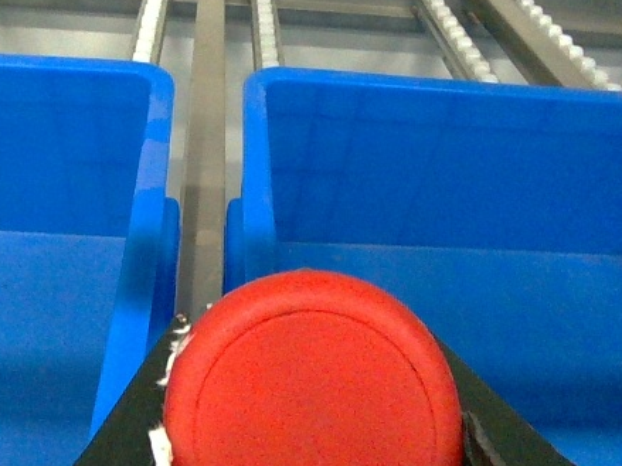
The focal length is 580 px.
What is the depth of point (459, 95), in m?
0.386
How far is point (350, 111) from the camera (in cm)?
39.2
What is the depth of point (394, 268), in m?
0.471
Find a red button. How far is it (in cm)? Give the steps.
Location: (312, 404)
Opposite edges: (165, 398), (458, 398)
Apparent size = 458 - 165 = 293 px
True size ~ 3.6 cm
Depth = focal length * true size / apparent size = 580 * 3.6 / 293 = 7.1 cm
